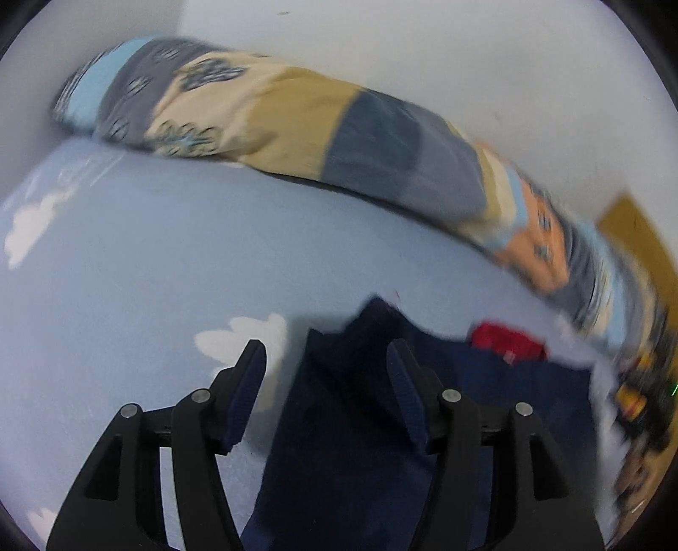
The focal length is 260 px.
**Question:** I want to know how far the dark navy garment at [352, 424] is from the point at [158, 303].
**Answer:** Looks like 5.4 inches.

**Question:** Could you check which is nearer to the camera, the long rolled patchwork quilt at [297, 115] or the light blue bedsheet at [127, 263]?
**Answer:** I'd say the light blue bedsheet.

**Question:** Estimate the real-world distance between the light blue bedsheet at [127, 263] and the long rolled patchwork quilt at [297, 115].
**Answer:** It comes to 9.9 inches.

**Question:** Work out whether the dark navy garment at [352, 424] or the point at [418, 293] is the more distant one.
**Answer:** the point at [418, 293]

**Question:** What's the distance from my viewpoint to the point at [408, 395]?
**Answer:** The camera is 3.3 inches from the point at [408, 395].

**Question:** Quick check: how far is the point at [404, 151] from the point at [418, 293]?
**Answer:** Straight line: 7.7 inches.

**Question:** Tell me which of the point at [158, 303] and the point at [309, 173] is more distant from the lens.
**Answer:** That's the point at [309, 173].

